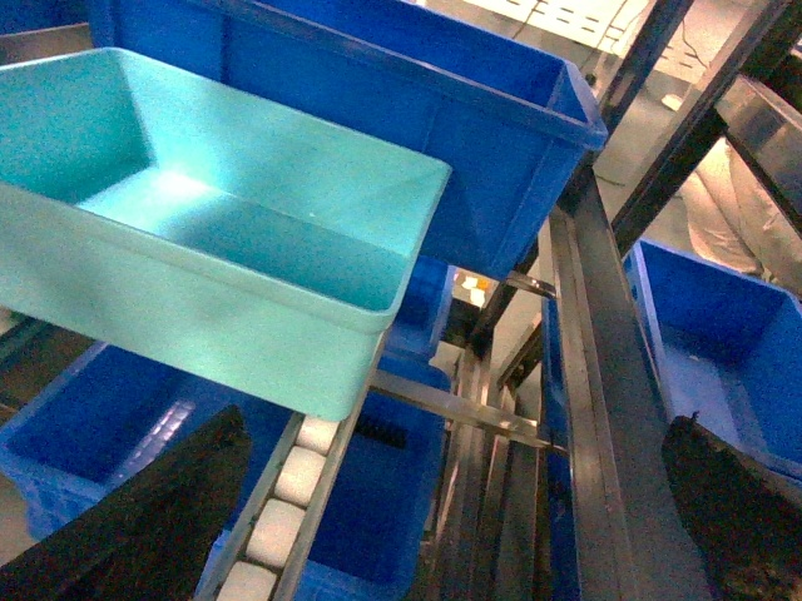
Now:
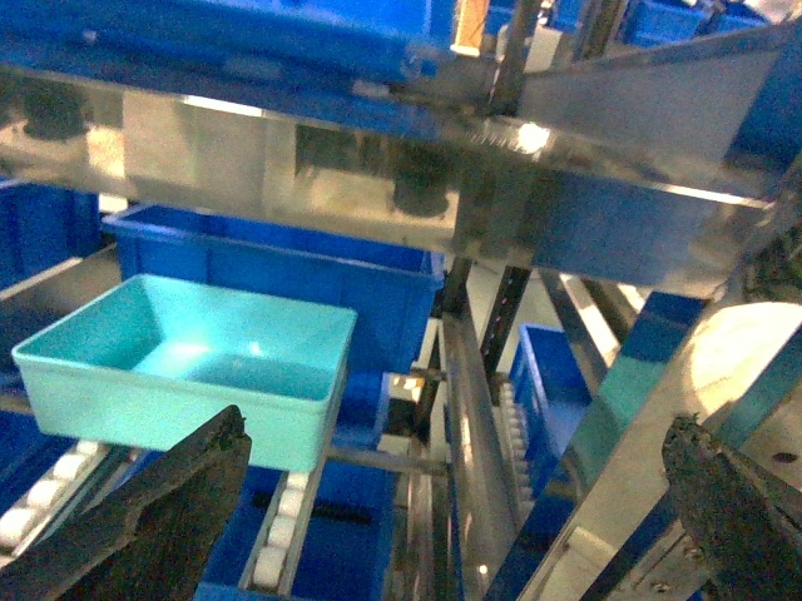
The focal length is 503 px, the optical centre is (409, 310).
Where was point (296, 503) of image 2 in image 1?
[314, 478]
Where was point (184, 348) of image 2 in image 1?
[180, 183]
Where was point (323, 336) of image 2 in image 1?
[393, 198]
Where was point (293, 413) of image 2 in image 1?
[333, 327]
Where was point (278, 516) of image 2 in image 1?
[280, 498]
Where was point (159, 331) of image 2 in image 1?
[147, 149]
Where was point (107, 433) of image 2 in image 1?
[9, 297]
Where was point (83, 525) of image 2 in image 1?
on the gripper
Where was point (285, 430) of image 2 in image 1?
[310, 351]
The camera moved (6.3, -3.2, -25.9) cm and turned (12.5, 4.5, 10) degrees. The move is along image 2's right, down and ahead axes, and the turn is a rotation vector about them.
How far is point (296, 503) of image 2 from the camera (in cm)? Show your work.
Match in image 1: (314, 478)
Lens distortion: small
Without the rotation = (314, 478) rotated by (-12.5, -4.5, -10) degrees = (305, 636)
Shift in y = 636 − 503 = 133 px
Pixels from centre = 636 − 310 = 326 px
Depth = (focal length × move down − pixels from centre × move ahead) / shift = (503 × (-3.2) − 326 × (-25.9)) / 133 = (-1609.6 − (-8443.4)) / 133 = 6833.8 / 133 = 51.4 cm
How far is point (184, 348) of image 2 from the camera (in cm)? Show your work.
Match in image 1: (180, 183)
Lens distortion: small
Without the rotation = (180, 183) rotated by (-12.5, -4.5, -10) degrees = (127, 338)
Shift in x = 127 − 184 = -57 px
Pixels from centre = 127 − 409 = -282 px
Depth = (focal length × move right − pixels from centre × move ahead) / shift = (503 × 6.3 − (-282) × (-25.9)) / (-57) = (3168.9 − 7303.8) / (-57) = -4134.9 / (-57) = 72.5 cm
